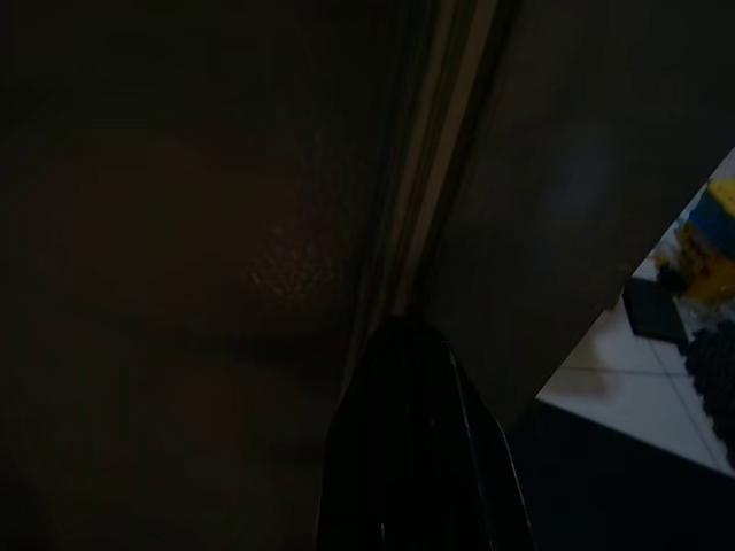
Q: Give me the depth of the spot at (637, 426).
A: Its depth is about 85.7 cm.
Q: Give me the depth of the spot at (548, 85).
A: Its depth is about 7.0 cm.
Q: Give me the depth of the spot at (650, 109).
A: Its depth is about 7.3 cm.
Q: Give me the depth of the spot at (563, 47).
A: Its depth is about 6.6 cm.
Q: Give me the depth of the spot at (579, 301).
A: Its depth is about 10.6 cm.
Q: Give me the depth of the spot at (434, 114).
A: Its depth is about 7.3 cm.
